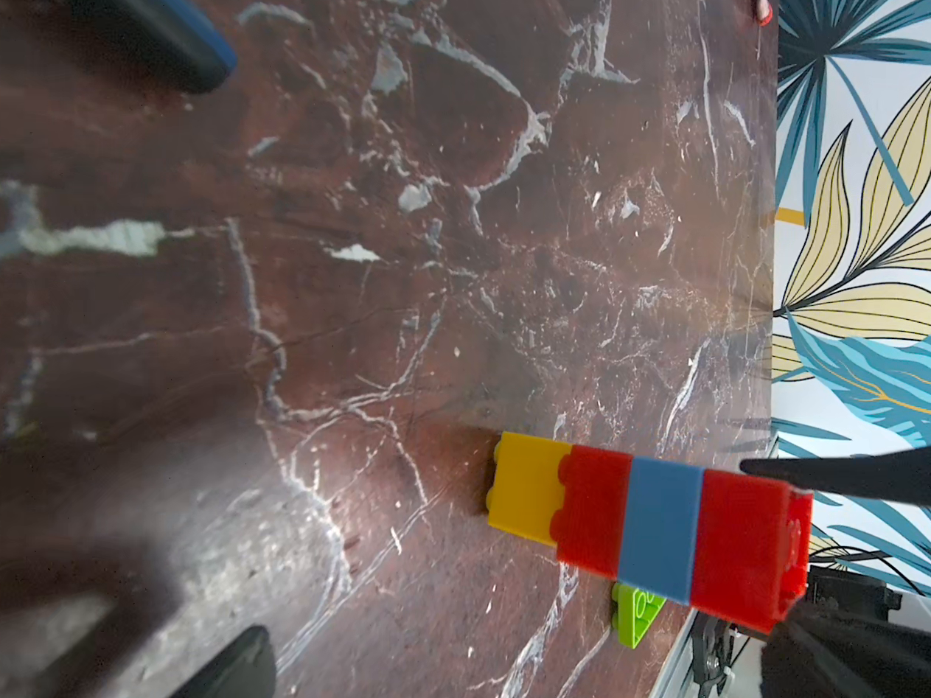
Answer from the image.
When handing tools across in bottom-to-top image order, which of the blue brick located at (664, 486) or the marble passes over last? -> the marble
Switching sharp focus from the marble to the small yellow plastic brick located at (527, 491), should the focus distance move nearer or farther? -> farther
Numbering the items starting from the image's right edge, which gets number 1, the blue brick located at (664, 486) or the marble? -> the blue brick
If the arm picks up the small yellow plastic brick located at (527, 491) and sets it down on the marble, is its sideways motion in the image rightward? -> no
